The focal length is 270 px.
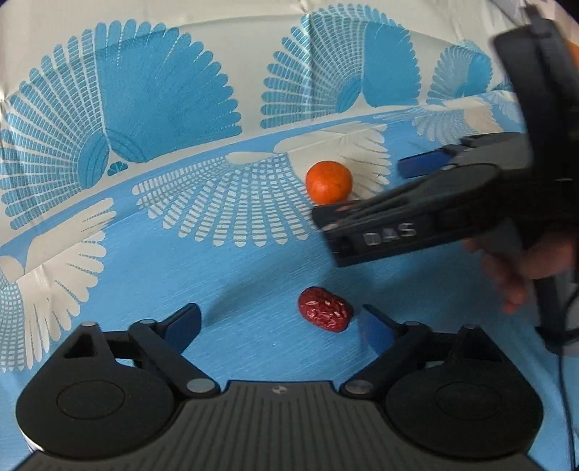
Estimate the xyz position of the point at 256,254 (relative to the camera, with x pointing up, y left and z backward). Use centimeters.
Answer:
(-0.8, 1.8, -18.8)

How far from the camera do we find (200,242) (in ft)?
0.648

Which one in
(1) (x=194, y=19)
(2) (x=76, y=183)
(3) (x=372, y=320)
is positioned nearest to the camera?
(3) (x=372, y=320)

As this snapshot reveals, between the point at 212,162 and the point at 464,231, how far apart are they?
227 millimetres

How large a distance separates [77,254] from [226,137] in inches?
7.36

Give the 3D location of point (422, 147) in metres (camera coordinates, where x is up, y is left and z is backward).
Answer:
(0.107, -0.159, -0.263)

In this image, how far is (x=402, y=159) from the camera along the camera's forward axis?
0.230 m

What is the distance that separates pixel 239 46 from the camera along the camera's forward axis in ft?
0.692

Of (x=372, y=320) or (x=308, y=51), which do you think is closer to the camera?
(x=372, y=320)

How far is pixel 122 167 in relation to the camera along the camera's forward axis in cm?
22.3

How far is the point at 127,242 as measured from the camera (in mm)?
200

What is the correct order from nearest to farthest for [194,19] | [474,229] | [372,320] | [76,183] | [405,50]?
[474,229] → [372,320] → [194,19] → [76,183] → [405,50]

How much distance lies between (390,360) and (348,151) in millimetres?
229

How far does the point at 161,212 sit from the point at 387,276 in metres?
0.187

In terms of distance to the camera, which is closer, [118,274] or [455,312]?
[455,312]

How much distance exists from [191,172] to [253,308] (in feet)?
0.500

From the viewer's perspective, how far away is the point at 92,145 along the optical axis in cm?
19.5

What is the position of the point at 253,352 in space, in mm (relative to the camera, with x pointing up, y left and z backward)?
(-63, 16, -145)

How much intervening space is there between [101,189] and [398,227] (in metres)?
0.260

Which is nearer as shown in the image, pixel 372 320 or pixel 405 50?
pixel 372 320

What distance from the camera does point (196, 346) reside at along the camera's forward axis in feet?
0.485

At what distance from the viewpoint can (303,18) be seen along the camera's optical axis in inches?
8.44

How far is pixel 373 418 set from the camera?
48 mm
